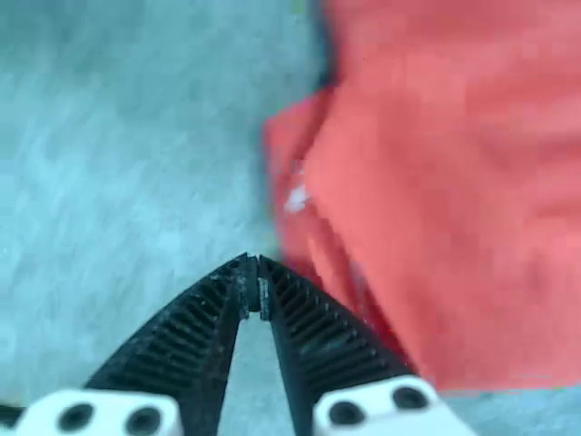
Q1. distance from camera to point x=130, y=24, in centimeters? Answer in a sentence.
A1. The depth of point x=130, y=24 is 11.6 centimeters.

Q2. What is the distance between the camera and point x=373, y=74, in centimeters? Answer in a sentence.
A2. The z-distance from the camera to point x=373, y=74 is 12.3 centimeters.

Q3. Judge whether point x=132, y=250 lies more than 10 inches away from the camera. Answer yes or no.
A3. no

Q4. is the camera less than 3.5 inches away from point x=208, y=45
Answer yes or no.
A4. no

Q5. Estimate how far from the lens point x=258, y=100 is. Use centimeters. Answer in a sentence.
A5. The estimated depth of point x=258, y=100 from the camera is 12.5 centimeters.

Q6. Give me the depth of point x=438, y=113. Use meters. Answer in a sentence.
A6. Point x=438, y=113 lies at roughly 0.127 meters from the camera.

